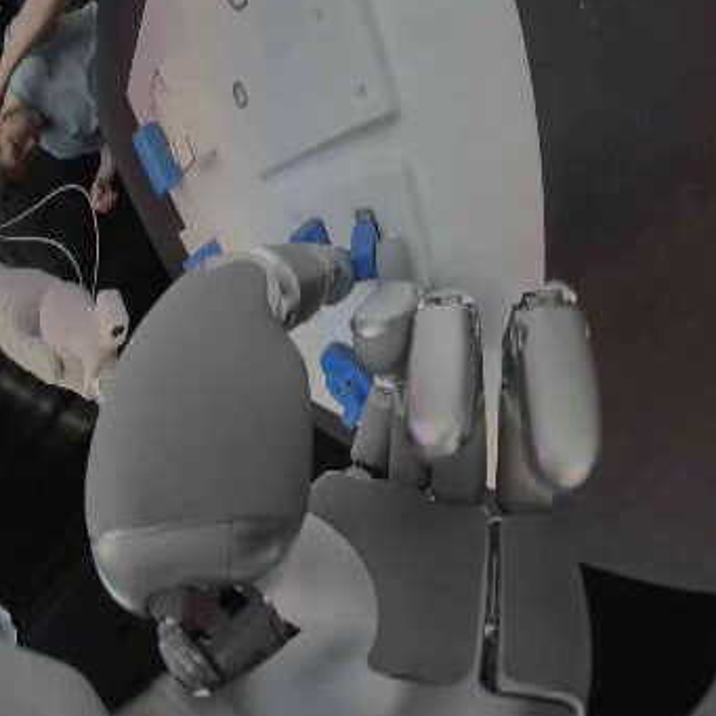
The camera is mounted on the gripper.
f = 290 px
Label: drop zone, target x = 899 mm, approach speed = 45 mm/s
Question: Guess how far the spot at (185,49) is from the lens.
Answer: About 12.5 centimeters

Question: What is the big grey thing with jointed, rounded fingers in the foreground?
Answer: It is a robotic hand.

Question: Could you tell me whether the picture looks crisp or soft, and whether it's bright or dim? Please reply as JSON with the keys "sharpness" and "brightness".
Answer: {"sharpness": "soft", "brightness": "dim"}

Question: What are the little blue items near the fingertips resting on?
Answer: They are resting on a pale, white-looking tabletop.

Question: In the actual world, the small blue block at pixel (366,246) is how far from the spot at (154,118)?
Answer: About 28.1 centimeters

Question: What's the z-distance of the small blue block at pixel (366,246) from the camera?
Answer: About 12.0 centimeters

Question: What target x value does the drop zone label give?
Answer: The drop zone label gives a target x of 899 mm.

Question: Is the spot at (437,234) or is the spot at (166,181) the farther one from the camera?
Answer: The spot at (166,181)

